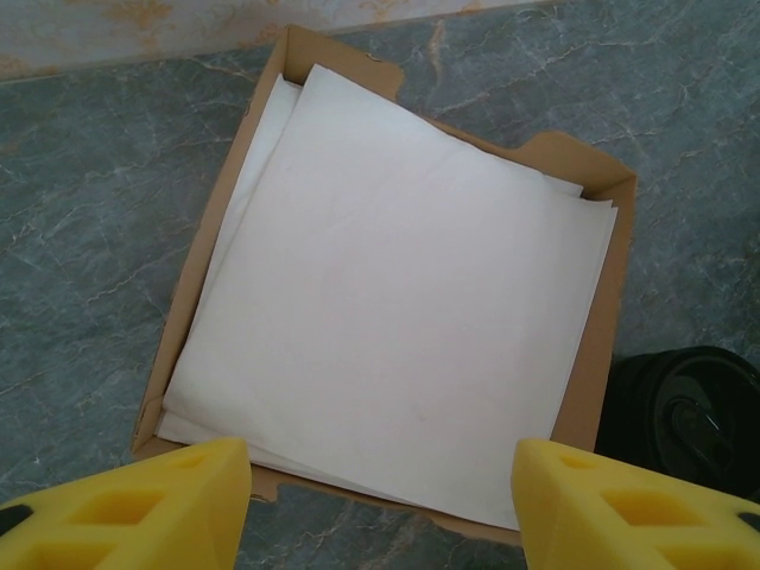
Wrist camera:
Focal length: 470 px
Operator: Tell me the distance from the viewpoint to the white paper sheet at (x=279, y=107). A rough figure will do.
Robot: 249 millimetres
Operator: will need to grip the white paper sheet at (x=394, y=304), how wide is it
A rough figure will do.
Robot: 195 millimetres
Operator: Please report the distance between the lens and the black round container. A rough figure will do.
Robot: 264 millimetres
